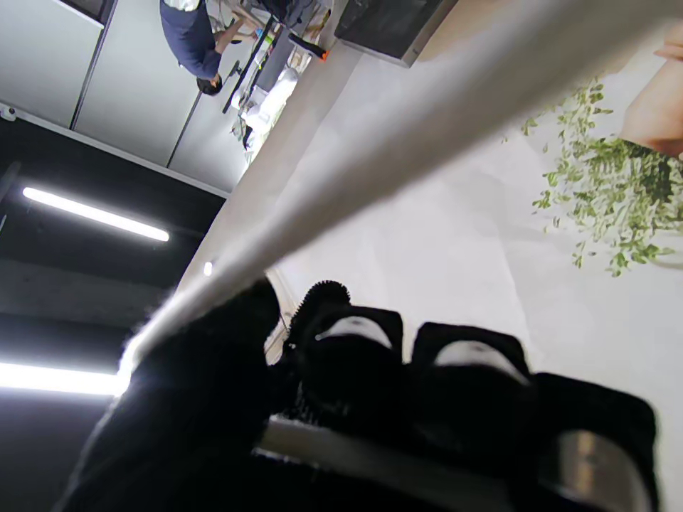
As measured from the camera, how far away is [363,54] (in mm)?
696

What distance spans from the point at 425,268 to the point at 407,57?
33.9 centimetres

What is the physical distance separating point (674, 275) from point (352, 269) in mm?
345

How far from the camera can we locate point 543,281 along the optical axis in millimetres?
354

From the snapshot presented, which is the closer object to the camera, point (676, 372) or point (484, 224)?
point (676, 372)

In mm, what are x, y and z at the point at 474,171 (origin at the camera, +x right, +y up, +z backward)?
(154, 97, -453)

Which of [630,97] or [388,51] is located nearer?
[630,97]

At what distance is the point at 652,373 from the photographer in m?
0.272

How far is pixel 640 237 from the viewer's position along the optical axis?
313 millimetres

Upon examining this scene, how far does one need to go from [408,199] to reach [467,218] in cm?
9.6

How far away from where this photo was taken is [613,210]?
336 mm

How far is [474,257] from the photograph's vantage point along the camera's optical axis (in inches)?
16.25

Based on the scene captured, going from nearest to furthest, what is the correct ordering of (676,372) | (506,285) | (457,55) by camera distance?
(676,372), (506,285), (457,55)

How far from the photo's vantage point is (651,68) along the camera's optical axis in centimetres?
35.8

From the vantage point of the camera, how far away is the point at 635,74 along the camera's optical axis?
1.198 ft

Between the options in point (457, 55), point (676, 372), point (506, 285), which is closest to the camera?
point (676, 372)

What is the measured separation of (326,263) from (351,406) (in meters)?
0.518

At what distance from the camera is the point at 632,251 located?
0.314m

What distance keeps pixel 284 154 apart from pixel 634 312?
0.632m

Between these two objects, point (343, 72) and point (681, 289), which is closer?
point (681, 289)

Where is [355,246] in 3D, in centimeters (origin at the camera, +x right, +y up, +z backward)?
(1.9, 1.3, -55.1)

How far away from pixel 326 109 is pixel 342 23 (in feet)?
0.692

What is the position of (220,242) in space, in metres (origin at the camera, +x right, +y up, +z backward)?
(-0.260, 0.028, -0.835)
